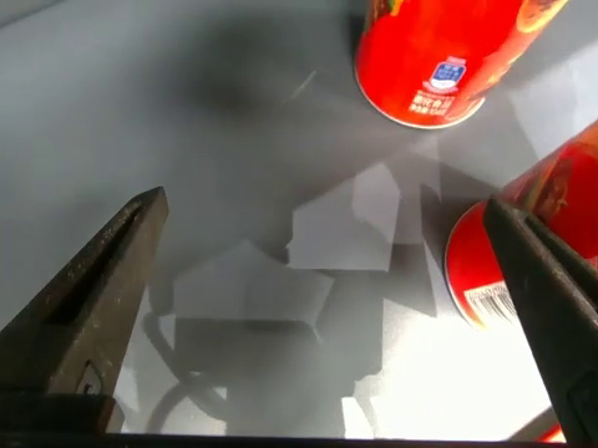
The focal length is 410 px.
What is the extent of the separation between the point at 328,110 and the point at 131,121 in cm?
9.3

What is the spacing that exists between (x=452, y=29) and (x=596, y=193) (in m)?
0.07

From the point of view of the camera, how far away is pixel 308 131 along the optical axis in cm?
19.4

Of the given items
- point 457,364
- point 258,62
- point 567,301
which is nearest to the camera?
point 567,301

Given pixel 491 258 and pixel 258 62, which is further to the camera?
pixel 258 62

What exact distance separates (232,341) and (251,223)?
0.167 feet

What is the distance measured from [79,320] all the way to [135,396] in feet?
0.31

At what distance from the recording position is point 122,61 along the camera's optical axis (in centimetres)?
19.9

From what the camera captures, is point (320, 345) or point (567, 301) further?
point (320, 345)

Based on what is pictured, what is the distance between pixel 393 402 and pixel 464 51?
0.14m

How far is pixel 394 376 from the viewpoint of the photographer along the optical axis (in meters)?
0.17

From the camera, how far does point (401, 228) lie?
0.18 metres

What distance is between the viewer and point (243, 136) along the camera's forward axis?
0.19 meters

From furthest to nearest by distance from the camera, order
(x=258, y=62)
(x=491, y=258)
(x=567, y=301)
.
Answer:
(x=258, y=62) > (x=491, y=258) > (x=567, y=301)

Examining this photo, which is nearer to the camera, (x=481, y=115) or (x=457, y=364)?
(x=457, y=364)

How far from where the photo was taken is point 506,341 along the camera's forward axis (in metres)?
0.17

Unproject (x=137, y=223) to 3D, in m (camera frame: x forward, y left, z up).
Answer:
(0.109, 0.044, 0.000)

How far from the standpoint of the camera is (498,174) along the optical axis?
0.20m

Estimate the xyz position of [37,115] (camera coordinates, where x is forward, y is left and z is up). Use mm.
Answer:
(188, 123, 51)

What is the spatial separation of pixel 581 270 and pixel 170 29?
8.02 inches

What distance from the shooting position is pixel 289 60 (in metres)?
0.20

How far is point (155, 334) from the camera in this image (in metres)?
0.16

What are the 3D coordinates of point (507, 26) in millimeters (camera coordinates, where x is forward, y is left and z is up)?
(134, -68, 65)
